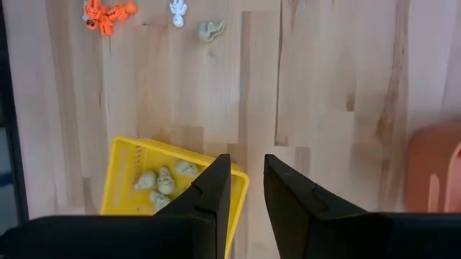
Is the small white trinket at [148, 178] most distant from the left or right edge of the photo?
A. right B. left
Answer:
A. right
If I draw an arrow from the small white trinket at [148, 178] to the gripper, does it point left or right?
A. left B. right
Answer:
B. right
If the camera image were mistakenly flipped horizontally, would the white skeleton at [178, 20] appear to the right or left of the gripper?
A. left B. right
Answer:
B. right
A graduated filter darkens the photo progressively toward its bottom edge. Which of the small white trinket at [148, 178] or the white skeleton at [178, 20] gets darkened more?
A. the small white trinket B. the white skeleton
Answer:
A. the small white trinket
